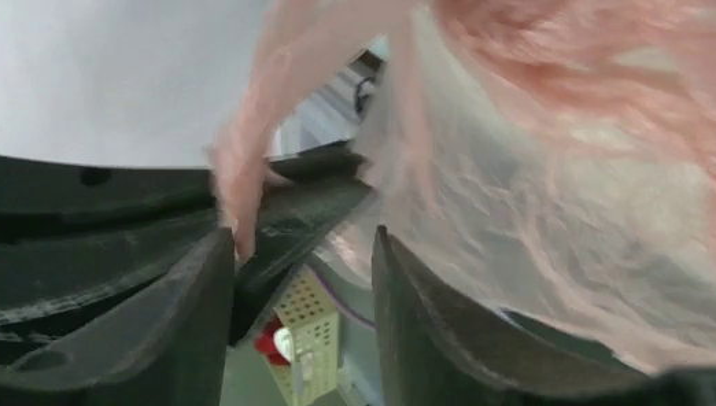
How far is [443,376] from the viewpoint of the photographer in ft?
0.240

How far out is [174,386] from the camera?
0.076m

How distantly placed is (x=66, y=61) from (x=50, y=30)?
39 mm

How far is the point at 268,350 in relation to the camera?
0.988 m

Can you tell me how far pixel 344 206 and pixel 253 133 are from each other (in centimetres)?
3.6

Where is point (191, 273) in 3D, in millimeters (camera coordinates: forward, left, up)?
(108, 31, -13)

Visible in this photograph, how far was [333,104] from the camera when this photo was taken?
675mm

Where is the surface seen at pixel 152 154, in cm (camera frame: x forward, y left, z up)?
(76.9, 27.5, 6.5)

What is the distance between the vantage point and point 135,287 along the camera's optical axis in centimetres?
16.0

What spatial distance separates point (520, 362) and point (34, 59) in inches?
26.96

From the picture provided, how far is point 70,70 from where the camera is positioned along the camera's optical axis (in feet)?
2.123

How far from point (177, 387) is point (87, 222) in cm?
10.8

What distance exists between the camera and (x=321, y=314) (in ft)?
2.811

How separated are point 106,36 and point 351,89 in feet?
0.951

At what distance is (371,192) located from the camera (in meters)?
0.172

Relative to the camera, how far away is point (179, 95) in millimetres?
740

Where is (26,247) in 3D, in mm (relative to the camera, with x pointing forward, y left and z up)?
(159, 93, -13)

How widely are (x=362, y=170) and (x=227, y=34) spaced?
0.617 meters
